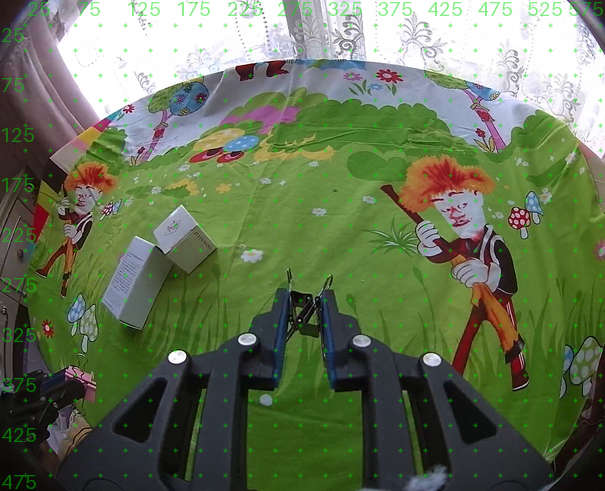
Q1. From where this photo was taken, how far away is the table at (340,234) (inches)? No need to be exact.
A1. 8 in

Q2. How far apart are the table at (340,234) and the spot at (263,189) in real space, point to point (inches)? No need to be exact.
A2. 4 in

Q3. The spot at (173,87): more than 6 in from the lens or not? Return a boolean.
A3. true

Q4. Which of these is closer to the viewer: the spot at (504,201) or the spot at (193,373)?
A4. the spot at (193,373)

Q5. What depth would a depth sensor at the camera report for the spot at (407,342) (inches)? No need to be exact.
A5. 6 in

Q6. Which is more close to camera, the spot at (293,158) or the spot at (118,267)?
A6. the spot at (118,267)

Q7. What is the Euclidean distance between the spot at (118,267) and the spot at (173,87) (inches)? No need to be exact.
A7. 17 in

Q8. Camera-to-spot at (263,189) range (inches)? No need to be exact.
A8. 10 in

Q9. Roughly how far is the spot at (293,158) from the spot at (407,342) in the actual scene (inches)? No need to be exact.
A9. 9 in

